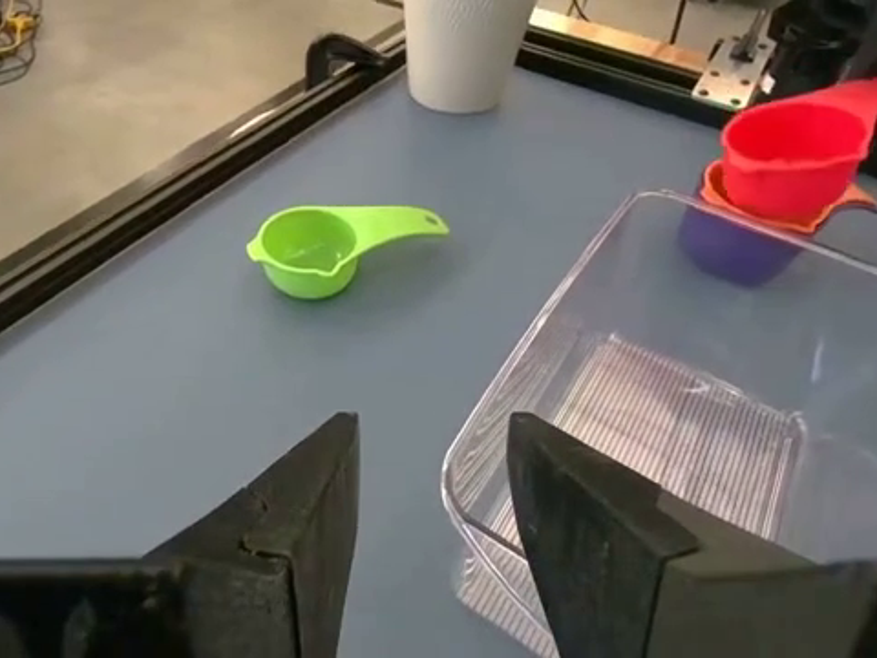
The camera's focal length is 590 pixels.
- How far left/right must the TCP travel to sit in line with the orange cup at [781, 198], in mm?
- 224 millimetres right
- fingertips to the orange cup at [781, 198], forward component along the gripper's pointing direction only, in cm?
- About 25.7 centimetres
